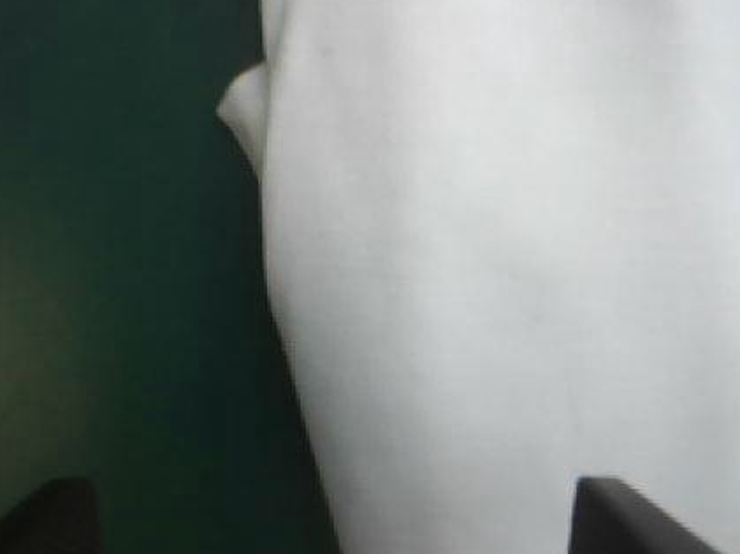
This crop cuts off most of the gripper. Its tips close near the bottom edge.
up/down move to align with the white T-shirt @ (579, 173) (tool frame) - 3.8 cm up
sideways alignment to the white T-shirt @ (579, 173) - 4.6 cm right
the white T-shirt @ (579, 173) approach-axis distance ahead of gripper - 6.2 cm
